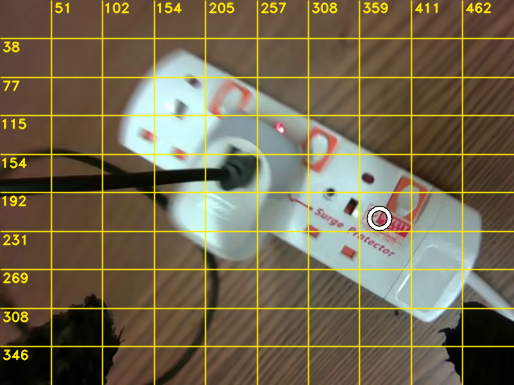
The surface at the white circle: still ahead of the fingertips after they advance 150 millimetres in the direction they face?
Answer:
No
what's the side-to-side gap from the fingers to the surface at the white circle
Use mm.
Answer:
right by 46
